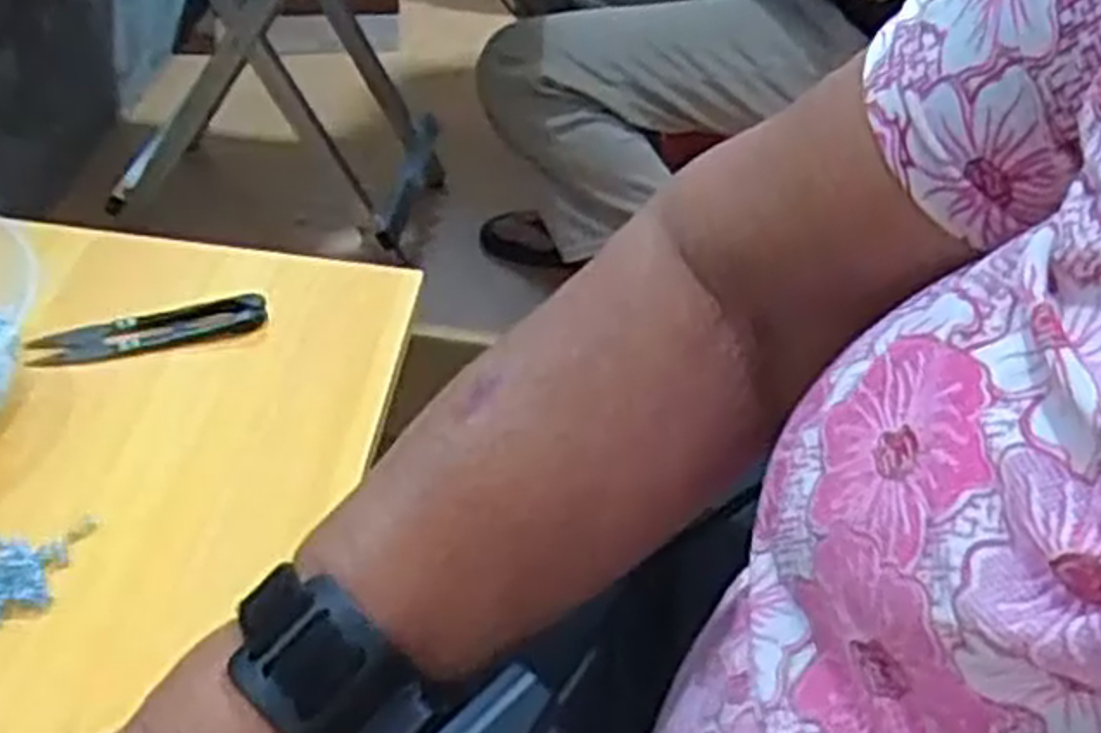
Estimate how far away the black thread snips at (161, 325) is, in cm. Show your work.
Endpoints: (26, 357), (267, 308)
Physical size: about 11.2 cm
Size in the image = sqrt((267 - 26)^2 + (357 - 308)^2) = 246 px
Focal length: about 1170 px
Distance = focal length * physical size / size in the image = 1170 * 11.2 / 246 = 53.3 cm
